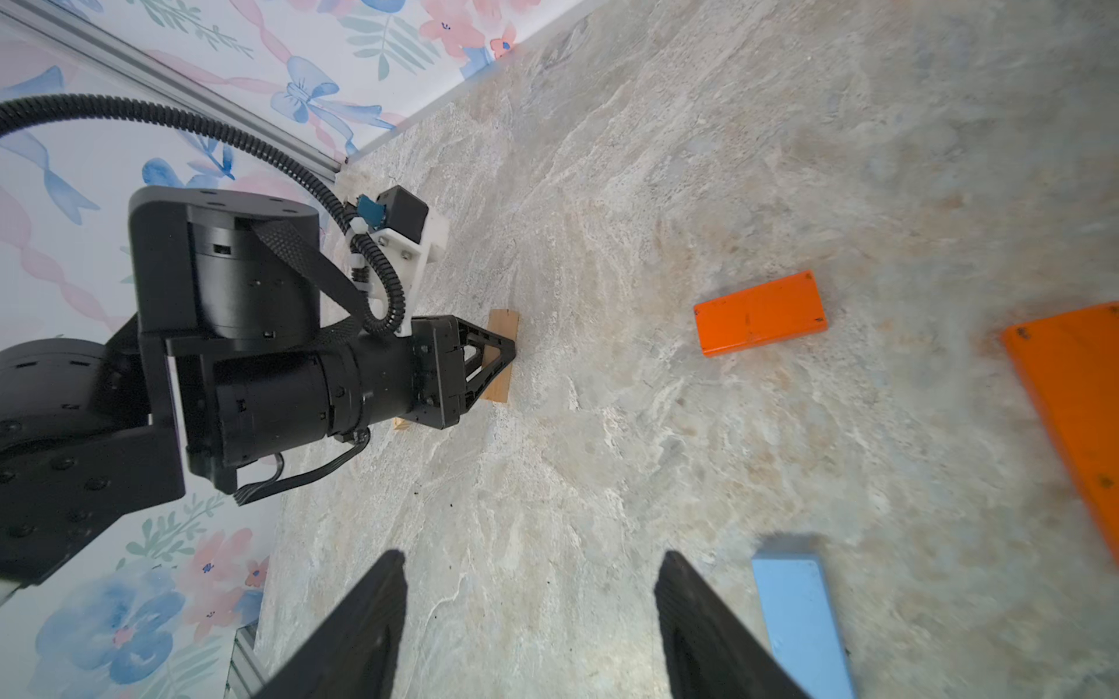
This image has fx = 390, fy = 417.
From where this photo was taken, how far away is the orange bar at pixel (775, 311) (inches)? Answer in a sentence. The orange bar at pixel (775, 311) sits 8.3 inches from the camera.
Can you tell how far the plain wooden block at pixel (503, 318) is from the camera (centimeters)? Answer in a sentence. Measured from the camera, the plain wooden block at pixel (503, 318) is 35.4 centimeters away.
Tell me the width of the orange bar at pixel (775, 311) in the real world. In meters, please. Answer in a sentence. The orange bar at pixel (775, 311) has a width of 0.030 meters.
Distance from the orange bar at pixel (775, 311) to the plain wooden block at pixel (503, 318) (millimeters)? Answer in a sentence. The actual distance between the plain wooden block at pixel (503, 318) and the orange bar at pixel (775, 311) is close to 213 millimeters.
